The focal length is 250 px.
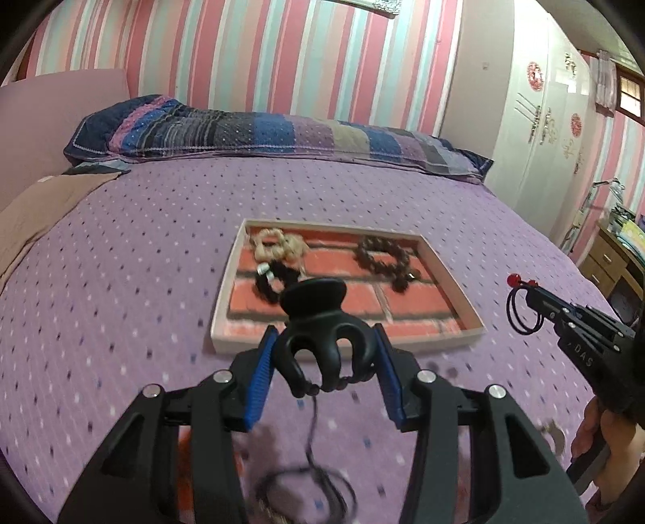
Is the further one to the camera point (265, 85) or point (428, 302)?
point (265, 85)

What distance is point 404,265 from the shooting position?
1.294 feet

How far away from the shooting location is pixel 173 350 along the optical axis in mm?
222

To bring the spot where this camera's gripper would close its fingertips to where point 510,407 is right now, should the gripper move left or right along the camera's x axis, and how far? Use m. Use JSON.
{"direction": "right", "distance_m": 0.057}

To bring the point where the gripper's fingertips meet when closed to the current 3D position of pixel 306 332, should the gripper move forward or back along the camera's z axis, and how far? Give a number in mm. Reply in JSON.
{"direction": "back", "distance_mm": 23}

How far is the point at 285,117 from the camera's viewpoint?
3.540 feet

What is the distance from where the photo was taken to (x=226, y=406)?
0.06 meters

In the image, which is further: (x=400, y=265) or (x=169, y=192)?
(x=169, y=192)

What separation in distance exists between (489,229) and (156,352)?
2.874ft

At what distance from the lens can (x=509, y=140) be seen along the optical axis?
1061mm

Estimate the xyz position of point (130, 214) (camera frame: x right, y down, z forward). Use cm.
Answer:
(-43.2, -11.3, 42.8)

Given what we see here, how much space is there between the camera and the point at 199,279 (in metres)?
0.32

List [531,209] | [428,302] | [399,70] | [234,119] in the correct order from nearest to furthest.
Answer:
[428,302] → [234,119] → [399,70] → [531,209]

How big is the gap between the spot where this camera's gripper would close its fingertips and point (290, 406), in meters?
0.12

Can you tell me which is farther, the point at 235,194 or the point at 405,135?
the point at 405,135

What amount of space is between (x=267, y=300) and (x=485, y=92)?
1.75m

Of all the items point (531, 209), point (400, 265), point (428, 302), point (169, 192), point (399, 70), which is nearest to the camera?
point (428, 302)

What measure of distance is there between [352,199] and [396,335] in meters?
0.42

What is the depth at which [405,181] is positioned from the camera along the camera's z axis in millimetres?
904

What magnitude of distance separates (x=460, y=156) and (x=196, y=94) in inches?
66.82

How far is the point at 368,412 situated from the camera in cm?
20.6

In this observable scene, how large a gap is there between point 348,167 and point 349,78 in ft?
2.96

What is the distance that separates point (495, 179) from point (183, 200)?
5.315 feet

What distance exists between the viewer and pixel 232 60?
1067mm

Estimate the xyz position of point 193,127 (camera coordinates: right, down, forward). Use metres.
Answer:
(-0.541, -0.573, 0.819)

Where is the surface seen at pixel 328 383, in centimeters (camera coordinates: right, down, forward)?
(0.2, 5.0, 9.6)

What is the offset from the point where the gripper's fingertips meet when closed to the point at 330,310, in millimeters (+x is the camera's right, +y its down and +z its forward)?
(4, -13, -17)
